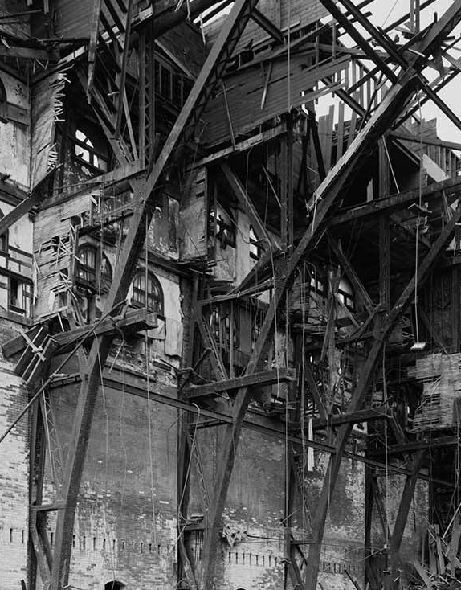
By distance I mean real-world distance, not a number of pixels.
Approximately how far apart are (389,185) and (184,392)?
8771mm

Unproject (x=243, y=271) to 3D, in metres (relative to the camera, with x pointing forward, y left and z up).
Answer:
(22.46, -0.31, 0.55)

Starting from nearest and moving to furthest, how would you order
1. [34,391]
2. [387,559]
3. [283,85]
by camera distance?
1. [34,391]
2. [283,85]
3. [387,559]

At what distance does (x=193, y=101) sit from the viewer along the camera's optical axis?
50.1 ft

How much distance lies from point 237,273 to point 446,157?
1051cm

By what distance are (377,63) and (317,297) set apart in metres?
8.84

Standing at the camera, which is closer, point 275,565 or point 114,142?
point 114,142

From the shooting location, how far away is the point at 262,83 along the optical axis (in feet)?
64.7

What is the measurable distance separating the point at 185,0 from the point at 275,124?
434cm

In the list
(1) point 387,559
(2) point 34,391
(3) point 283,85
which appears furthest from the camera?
(1) point 387,559

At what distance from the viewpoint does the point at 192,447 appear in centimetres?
1911

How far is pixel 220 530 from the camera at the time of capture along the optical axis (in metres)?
19.4

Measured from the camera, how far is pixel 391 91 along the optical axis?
16.6 meters

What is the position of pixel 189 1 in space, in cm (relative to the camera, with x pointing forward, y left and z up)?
(1673, 69, 501)

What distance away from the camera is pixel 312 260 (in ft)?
77.8

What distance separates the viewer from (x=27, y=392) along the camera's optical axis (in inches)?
624

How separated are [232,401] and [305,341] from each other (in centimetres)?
397

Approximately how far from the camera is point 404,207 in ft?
67.1

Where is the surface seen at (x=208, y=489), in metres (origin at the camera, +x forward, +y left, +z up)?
(19.68, 0.44, -3.94)

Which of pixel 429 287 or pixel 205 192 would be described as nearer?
pixel 205 192

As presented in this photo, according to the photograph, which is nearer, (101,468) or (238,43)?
(101,468)

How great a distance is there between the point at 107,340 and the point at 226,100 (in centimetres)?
672

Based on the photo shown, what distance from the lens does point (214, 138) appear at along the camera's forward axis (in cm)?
2025
